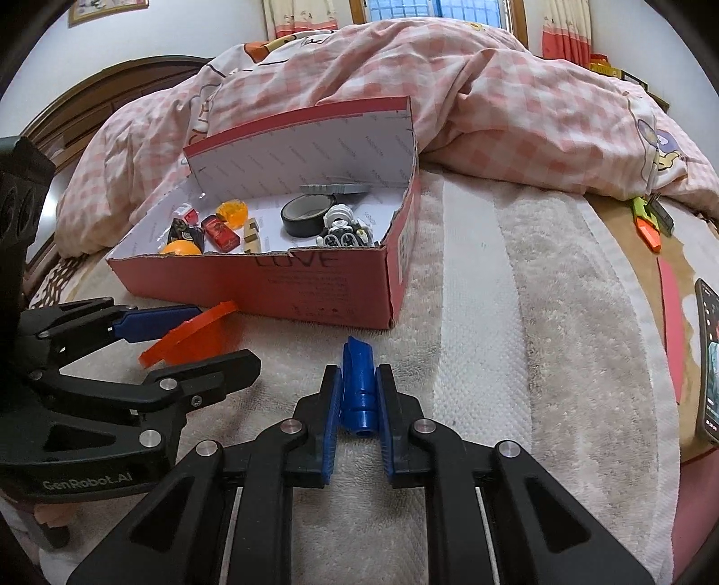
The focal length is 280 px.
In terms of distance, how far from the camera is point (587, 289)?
128 millimetres

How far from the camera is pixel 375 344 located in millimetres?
140

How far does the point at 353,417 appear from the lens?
0.106 meters

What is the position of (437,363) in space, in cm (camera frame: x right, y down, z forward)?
(3.7, 2.9, 12.5)

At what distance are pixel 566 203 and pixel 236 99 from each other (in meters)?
0.377

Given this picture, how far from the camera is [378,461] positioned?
0.331 feet

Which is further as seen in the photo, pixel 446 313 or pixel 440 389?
pixel 446 313

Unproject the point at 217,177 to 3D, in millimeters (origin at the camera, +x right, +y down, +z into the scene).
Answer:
(-175, -153, 280)

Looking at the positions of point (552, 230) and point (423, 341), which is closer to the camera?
point (423, 341)

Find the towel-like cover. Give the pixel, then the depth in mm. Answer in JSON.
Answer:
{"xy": [517, 315], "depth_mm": 134}

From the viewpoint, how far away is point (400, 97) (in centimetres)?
17.8

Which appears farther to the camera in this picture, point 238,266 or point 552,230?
point 552,230

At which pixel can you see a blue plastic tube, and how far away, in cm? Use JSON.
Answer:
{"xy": [357, 387], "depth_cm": 11.2}

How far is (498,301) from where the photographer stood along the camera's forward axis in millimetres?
145

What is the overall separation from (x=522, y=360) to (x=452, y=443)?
0.232ft

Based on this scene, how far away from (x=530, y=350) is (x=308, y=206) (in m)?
0.191

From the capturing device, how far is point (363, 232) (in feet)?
0.583

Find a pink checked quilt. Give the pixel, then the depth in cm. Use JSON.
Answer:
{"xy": [450, 104], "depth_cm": 19.9}

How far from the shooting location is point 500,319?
136mm

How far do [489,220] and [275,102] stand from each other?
0.254 meters
